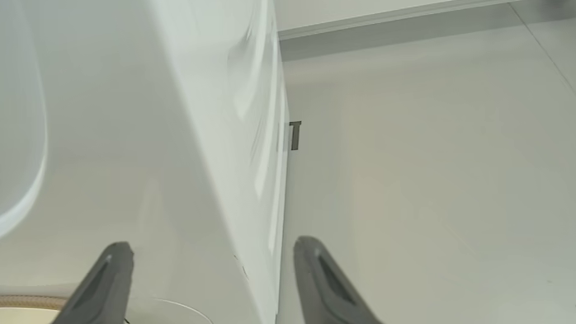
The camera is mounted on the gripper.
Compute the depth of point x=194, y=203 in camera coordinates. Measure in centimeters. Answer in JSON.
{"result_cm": 26.0}

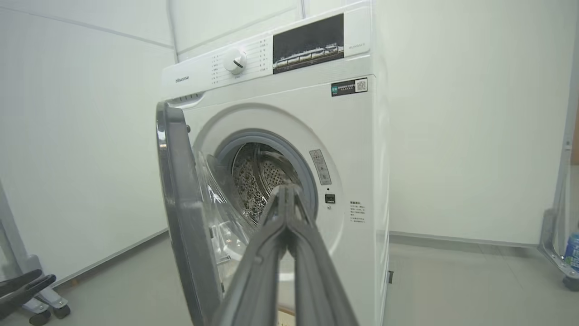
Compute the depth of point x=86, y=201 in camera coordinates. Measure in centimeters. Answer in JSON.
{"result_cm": 100.1}

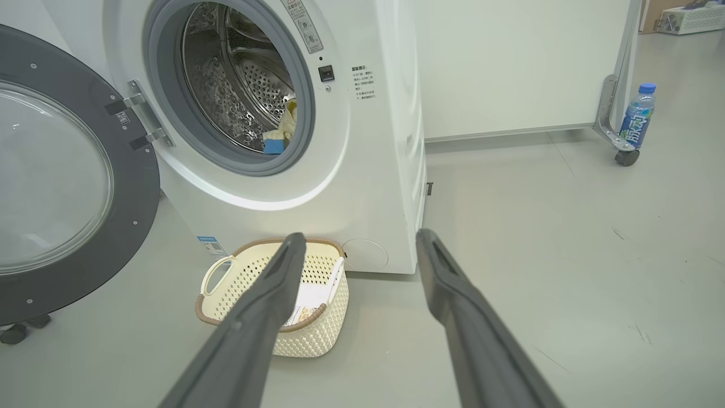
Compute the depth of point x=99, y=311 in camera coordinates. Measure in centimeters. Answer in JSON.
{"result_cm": 78.8}

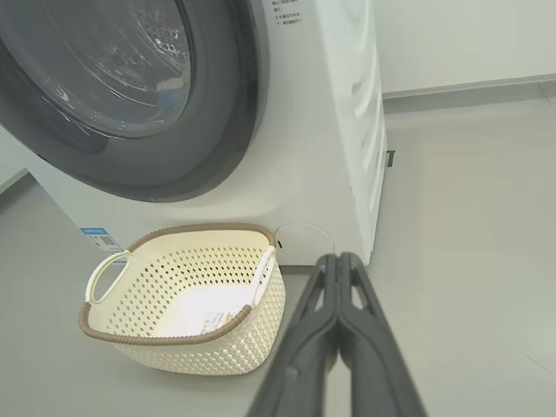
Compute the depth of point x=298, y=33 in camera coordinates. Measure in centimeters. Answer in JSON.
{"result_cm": 38.3}

